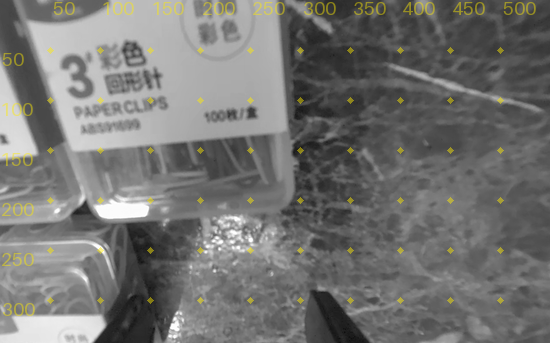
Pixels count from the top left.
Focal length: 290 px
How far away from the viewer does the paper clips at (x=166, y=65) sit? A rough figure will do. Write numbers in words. five centimetres
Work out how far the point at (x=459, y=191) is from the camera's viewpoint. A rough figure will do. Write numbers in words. nine centimetres
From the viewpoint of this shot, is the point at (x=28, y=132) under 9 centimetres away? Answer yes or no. yes
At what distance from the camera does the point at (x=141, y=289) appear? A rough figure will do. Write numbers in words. eleven centimetres
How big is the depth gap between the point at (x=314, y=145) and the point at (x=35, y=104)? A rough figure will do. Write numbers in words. three centimetres
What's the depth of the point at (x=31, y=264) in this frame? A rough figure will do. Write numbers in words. eight centimetres
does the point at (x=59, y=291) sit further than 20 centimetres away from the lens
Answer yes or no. no
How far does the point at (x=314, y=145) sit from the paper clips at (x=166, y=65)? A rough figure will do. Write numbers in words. five centimetres
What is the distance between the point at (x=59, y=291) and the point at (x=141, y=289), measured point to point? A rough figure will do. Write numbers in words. three centimetres
